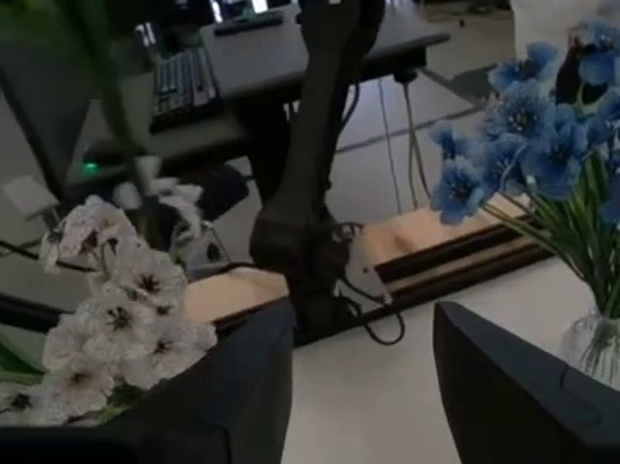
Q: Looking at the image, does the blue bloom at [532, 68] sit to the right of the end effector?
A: Yes
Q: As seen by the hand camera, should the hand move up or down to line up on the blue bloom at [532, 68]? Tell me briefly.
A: That's a move up.
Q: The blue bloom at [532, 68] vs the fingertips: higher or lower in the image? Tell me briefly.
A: The blue bloom at [532, 68] is higher in the image.
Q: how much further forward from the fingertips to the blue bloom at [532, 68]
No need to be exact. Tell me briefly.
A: Around 18 centimeters forward.
